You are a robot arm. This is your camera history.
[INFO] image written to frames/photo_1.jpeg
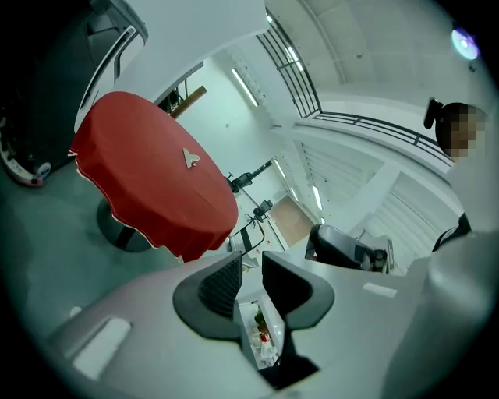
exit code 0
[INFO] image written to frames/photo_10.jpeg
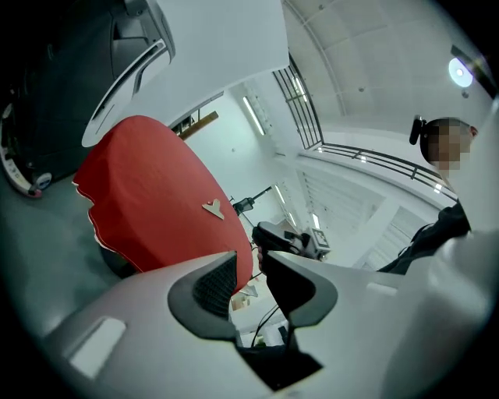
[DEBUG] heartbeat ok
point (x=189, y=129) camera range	2.04 m
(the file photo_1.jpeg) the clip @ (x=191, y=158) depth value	0.58 m
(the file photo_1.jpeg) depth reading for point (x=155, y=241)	0.26 m
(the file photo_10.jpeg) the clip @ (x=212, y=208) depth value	0.57 m
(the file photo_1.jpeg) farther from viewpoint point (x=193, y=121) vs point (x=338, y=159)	Point (x=193, y=121)
